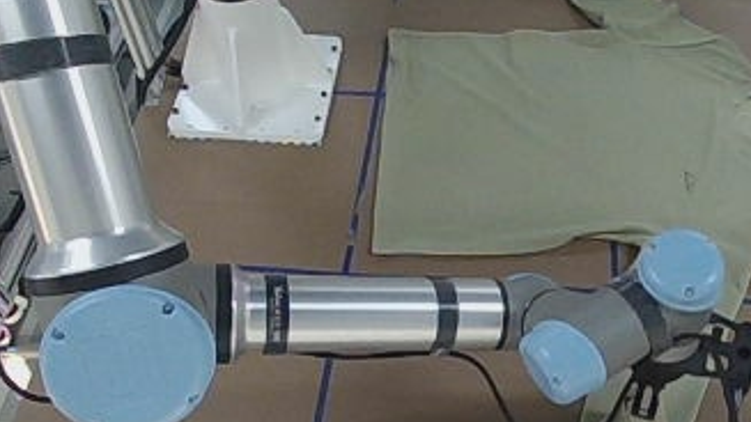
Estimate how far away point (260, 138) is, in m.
1.41
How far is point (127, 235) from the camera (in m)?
0.60
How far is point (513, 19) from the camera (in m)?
1.61
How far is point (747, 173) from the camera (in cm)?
137.0
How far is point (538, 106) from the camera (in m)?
1.46
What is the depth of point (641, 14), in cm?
161.0
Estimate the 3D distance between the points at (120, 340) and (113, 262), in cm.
5.5
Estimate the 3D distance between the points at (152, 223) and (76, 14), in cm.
15.0
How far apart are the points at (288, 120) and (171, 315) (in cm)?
88.5
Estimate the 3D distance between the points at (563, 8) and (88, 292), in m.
1.27
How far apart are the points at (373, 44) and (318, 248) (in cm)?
48.9
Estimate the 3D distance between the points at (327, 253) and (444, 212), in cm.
19.2
